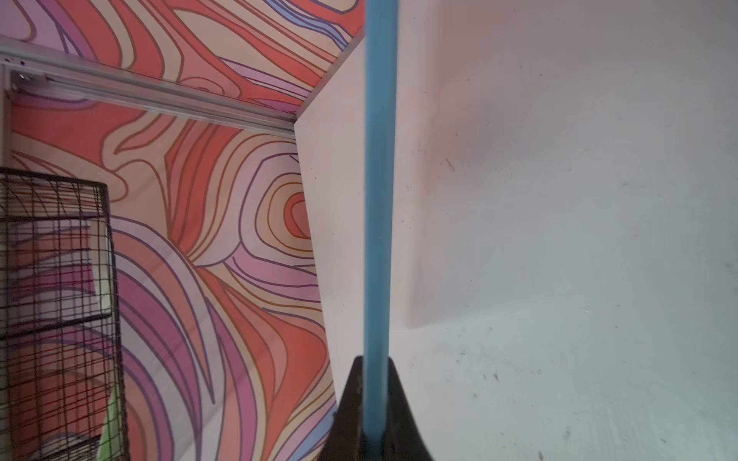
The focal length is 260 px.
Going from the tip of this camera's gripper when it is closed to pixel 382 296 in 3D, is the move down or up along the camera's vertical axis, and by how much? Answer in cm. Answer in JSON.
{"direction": "up", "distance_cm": 3.7}

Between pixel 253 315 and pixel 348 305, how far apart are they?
0.172 meters

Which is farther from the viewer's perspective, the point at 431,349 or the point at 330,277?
the point at 330,277

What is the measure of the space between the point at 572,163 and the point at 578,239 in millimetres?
53

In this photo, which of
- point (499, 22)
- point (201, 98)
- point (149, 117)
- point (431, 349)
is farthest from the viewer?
point (201, 98)

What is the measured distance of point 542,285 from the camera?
20.9 cm

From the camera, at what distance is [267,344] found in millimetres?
441

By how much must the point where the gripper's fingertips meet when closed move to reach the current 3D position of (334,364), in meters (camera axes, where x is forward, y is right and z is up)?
(0.338, -0.058, -0.166)

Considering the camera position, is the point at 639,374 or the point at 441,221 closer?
the point at 639,374

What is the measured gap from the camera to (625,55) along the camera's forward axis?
169mm

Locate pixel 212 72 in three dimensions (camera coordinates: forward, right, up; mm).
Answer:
(424, -258, 239)

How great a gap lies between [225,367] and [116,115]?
380mm

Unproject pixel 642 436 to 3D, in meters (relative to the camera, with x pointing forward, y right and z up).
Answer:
(0.172, 0.183, -0.132)

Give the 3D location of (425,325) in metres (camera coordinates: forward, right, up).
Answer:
(0.296, 0.065, -0.105)

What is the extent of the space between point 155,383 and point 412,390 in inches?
13.37

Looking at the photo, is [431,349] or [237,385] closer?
[431,349]

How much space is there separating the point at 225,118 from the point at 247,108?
0.161ft

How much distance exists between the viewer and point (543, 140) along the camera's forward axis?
0.669 feet

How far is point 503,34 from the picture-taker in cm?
22.2

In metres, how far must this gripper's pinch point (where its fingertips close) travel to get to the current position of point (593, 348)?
0.191

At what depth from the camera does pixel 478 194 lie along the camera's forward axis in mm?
243

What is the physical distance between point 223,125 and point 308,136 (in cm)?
15.4

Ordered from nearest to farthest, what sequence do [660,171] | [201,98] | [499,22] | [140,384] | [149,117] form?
1. [660,171]
2. [499,22]
3. [140,384]
4. [149,117]
5. [201,98]

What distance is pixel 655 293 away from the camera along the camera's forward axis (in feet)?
0.537

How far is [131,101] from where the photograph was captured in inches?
14.87

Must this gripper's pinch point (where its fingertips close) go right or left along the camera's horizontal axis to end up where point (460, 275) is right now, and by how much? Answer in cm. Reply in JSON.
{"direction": "right", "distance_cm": 9.2}

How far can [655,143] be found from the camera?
0.527 ft
